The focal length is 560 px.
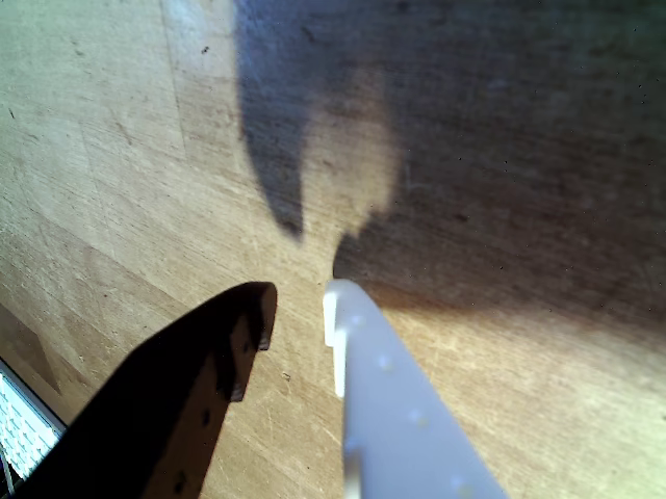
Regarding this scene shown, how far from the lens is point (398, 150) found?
9.7 cm

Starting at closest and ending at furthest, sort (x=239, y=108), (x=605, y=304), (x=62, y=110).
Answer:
(x=605, y=304), (x=239, y=108), (x=62, y=110)

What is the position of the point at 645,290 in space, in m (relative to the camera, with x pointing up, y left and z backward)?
(-0.008, -0.046, -0.081)

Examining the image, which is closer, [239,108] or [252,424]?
[239,108]

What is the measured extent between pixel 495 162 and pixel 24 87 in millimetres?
163

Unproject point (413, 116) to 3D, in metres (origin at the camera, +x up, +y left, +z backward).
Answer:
(0.020, -0.014, -0.092)

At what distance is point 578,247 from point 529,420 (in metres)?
0.042

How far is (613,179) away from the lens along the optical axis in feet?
0.250

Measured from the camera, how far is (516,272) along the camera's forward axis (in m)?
0.093

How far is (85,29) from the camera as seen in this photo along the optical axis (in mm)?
142

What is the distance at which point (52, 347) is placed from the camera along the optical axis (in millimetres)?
318

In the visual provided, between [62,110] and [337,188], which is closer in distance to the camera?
[337,188]

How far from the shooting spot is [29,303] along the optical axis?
11.93 inches

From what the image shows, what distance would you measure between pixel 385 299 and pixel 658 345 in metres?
0.051

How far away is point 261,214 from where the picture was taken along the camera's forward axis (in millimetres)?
131

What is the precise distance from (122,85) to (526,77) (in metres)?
0.106

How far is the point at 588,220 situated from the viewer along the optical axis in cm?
8.1

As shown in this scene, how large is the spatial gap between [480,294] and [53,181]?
167 millimetres

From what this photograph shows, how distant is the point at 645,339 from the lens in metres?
0.084

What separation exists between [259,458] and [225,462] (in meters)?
0.032

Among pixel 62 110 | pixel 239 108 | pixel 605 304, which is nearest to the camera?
pixel 605 304

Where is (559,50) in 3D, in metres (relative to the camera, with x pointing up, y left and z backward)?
(0.025, -0.030, -0.073)

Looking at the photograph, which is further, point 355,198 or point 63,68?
point 63,68
